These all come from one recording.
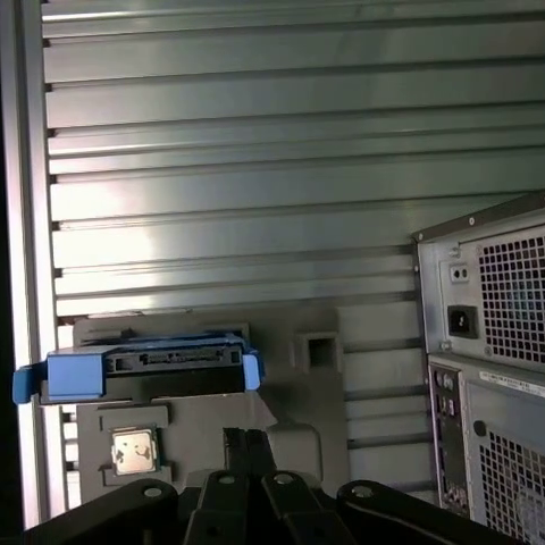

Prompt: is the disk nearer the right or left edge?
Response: left

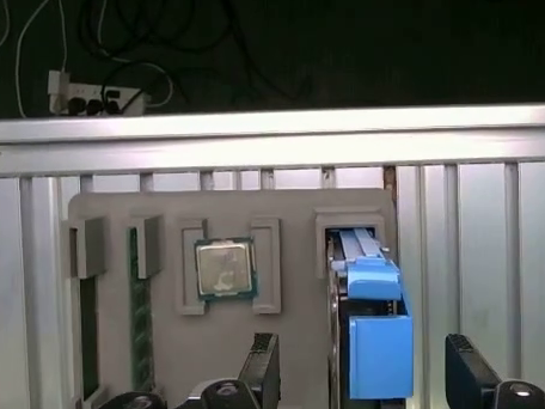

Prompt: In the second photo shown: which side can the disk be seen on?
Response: right

